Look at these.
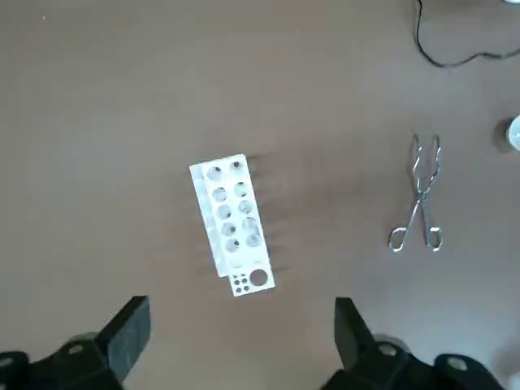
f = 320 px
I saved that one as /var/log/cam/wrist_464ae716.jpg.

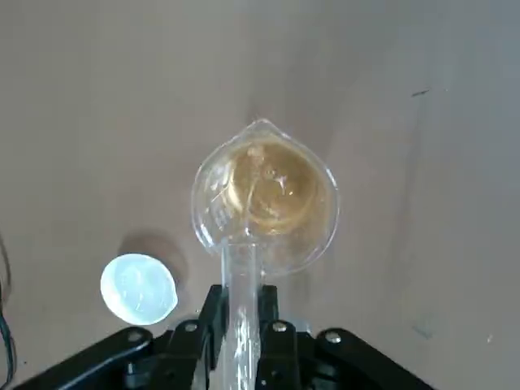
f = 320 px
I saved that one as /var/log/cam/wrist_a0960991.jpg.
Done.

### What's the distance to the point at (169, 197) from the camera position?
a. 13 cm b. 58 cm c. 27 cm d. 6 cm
c

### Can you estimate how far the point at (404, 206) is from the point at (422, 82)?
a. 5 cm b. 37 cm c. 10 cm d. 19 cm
c

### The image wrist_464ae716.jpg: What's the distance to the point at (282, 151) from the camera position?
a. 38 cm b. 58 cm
b

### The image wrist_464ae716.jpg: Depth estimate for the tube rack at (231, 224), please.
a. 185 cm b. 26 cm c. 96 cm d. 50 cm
d

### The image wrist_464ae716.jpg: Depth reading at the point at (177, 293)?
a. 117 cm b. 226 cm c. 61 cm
c

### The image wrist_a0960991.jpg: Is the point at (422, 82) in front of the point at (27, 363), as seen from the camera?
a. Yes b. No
a

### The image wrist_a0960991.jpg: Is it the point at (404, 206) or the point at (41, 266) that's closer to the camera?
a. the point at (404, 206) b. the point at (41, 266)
a

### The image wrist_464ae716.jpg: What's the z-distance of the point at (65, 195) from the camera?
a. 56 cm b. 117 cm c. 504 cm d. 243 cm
a

